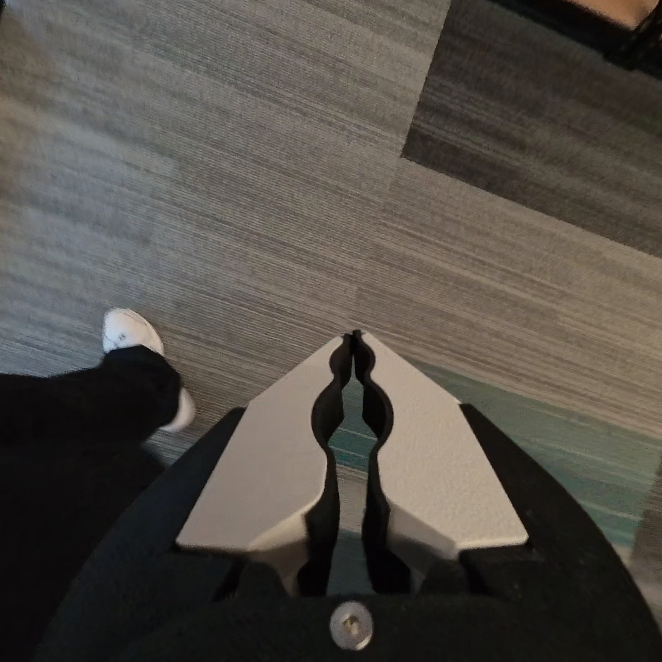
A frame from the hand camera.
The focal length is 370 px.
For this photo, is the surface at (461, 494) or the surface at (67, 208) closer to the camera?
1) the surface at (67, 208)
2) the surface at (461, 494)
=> 2)
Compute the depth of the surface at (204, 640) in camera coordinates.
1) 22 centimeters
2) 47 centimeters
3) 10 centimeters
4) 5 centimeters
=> 4)
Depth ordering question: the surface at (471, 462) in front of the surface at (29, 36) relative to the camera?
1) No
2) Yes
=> 2)
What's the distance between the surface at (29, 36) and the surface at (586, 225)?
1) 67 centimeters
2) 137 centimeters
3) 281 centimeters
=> 2)
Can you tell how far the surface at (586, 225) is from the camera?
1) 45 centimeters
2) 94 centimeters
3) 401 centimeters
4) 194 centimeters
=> 2)
